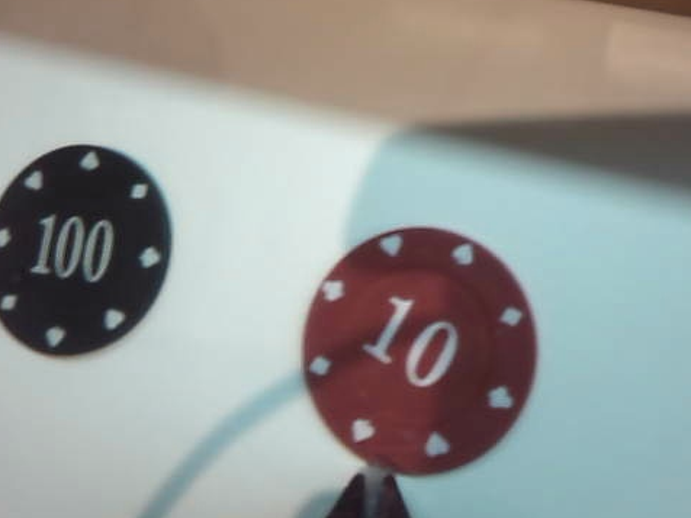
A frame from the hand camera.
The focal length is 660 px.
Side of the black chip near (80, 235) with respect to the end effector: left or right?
Left
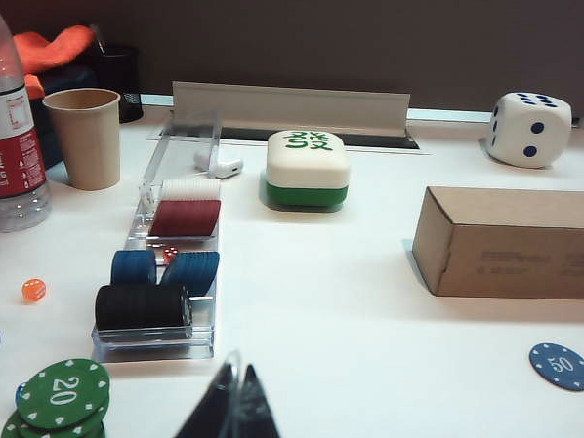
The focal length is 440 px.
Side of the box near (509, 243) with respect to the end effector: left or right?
Right
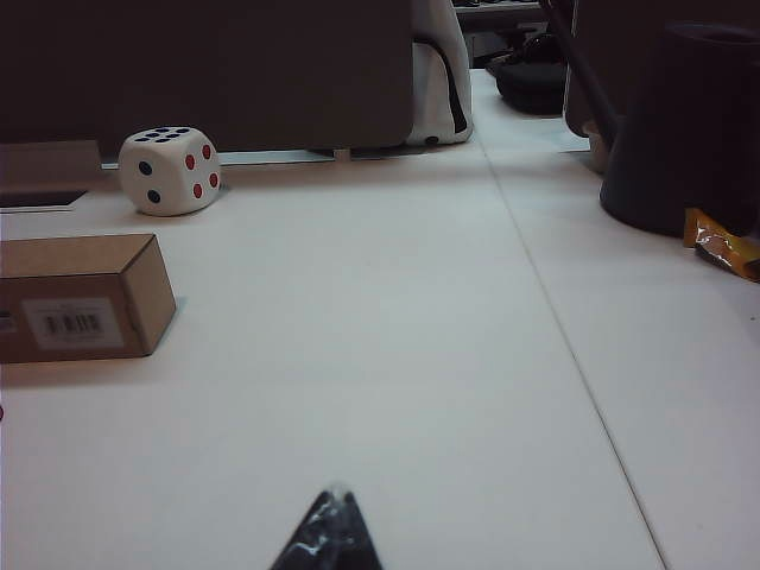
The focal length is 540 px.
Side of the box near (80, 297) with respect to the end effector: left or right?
Left
